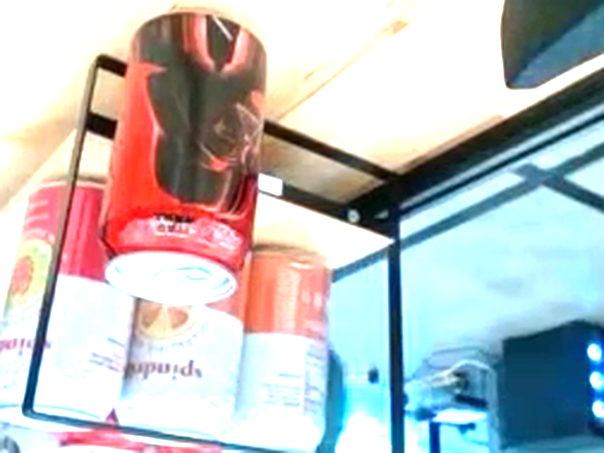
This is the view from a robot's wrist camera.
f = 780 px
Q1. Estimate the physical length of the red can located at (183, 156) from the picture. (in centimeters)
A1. It measures roughly 12.6 cm.

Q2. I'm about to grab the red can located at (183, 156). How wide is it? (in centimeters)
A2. Roughly 6.0 cm.

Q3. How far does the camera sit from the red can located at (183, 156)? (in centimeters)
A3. That's 31.3 cm.

